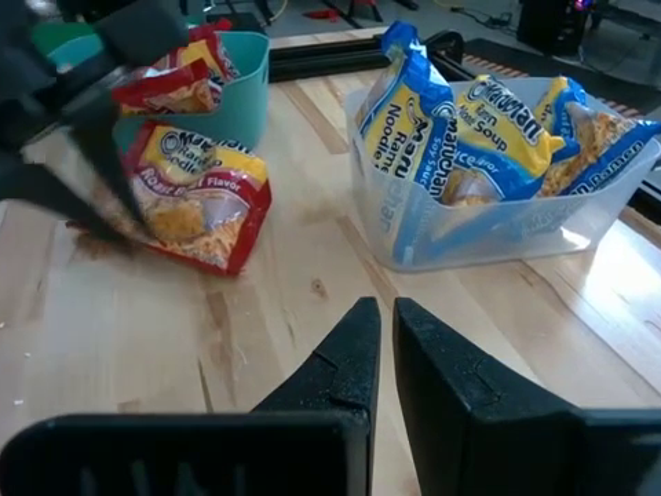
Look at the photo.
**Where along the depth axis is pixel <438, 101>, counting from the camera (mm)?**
244 mm

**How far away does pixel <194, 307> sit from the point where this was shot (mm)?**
290 mm

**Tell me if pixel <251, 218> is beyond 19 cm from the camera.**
yep

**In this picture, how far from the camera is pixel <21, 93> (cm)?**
20.3 cm

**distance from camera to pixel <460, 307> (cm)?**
28.5 cm

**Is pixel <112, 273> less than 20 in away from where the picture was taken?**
yep

